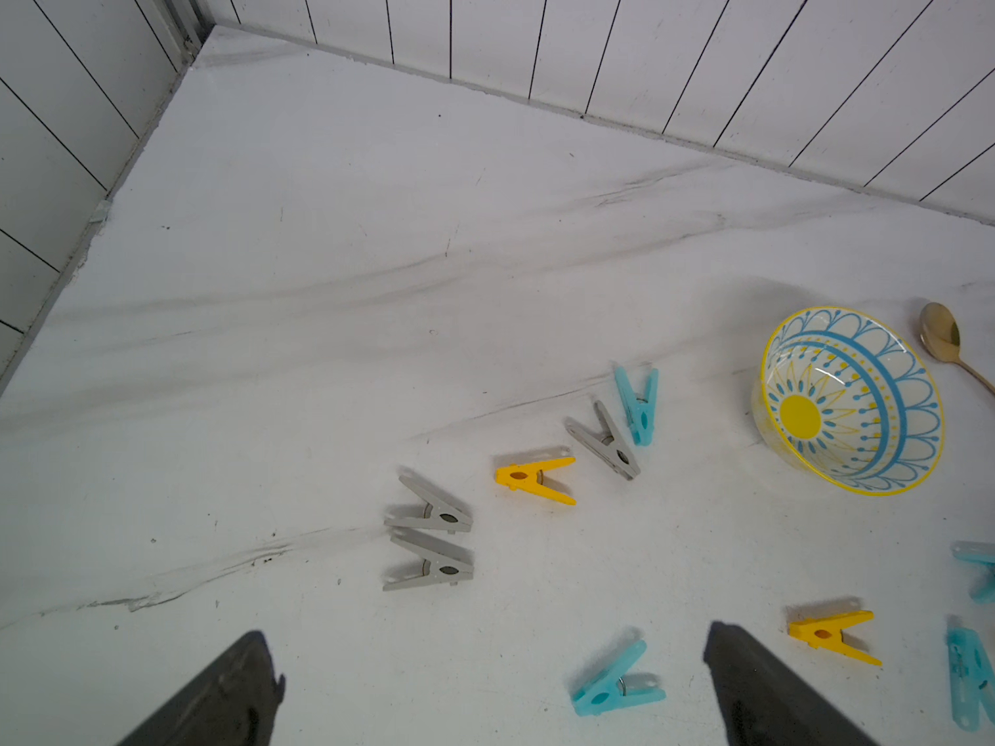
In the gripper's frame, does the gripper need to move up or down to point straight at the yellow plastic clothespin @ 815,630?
down
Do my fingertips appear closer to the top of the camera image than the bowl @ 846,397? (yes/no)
No.
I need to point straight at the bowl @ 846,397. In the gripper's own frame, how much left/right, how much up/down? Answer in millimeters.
right: 272, then down: 61
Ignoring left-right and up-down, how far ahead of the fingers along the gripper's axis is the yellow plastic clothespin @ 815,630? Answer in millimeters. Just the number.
128
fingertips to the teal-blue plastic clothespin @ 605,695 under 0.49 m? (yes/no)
Yes.
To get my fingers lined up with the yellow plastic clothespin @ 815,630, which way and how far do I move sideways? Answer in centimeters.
right: 21.8
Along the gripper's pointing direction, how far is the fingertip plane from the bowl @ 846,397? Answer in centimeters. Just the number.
22.8
